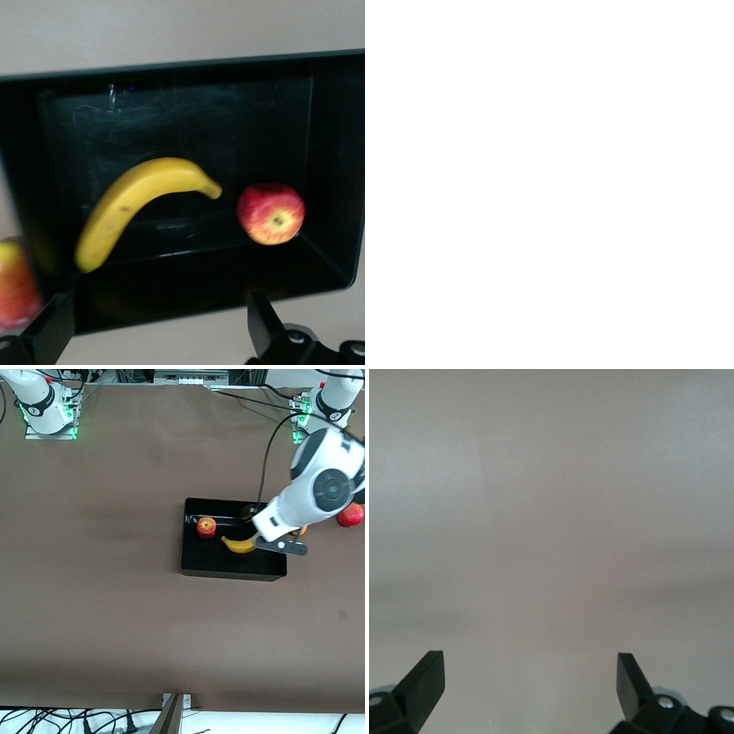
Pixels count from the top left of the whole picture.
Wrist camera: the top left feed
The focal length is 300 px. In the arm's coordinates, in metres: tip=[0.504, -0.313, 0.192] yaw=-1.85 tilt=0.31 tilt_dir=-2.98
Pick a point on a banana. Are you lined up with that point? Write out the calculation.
Banana: at (138, 205)
Going straight down, the gripper lands at: (150, 192)
Offset right in the image ≈ -0.014 m
Offset up in the image ≈ -0.014 m
Image right, in the arm's axes = (cos(yaw), sin(yaw)) = (cos(-1.85), sin(-1.85)) = (-0.276, -0.961)
Image up, in the arm's axes = (-sin(yaw), cos(yaw)) = (0.961, -0.276)
Move = offset right * image right + offset up * image up = -0.014 * (-0.276, -0.961) + (-0.014) * (0.961, -0.276) = (-0.010, 0.017) m
Target = tip + move = (0.504, -0.313) + (-0.010, 0.017) = (0.494, -0.296) m
Length of the move = sqrt((-0.010)^2 + 0.017^2) = 0.01972 m
Lined up (within 0.02 m)? 0.01972 < 0.02, so yes
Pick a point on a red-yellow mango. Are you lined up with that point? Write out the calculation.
Red-yellow mango: at (3, 285)
Going straight down, the gripper lands at: (150, 192)
Offset right in the image ≈ -0.162 m
Offset up in the image ≈ -0.090 m
Image right, in the arm's axes = (cos(yaw), sin(yaw)) = (cos(-1.85), sin(-1.85)) = (-0.276, -0.961)
Image up, in the arm's axes = (-sin(yaw), cos(yaw)) = (0.961, -0.276)
Move = offset right * image right + offset up * image up = -0.162 * (-0.276, -0.961) + (-0.090) * (0.961, -0.276) = (-0.042, 0.181) m
Target = tip + move = (0.504, -0.313) + (-0.042, 0.181) = (0.462, -0.132) m
Length of the move = sqrt((-0.042)^2 + 0.181^2) = 0.186 m
Lined up (within 0.02 m)? 0.186 >= 0.02, so no
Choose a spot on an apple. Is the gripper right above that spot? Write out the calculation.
Apple: at (271, 214)
Going straight down, the gripper lands at: (150, 192)
Offset right in the image ≈ 0.125 m
Offset up in the image ≈ -0.026 m
Image right, in the arm's axes = (cos(yaw), sin(yaw)) = (cos(-1.85), sin(-1.85)) = (-0.276, -0.961)
Image up, in the arm's axes = (-sin(yaw), cos(yaw)) = (0.961, -0.276)
Move = offset right * image right + offset up * image up = 0.125 * (-0.276, -0.961) + (-0.026) * (0.961, -0.276) = (-0.059, -0.113) m
Target = tip + move = (0.504, -0.313) + (-0.059, -0.113) = (0.445, -0.426) m
Length of the move = sqrt((-0.059)^2 + (-0.113)^2) = 0.127 m
Lined up (within 0.02 m)? 0.127 >= 0.02, so no
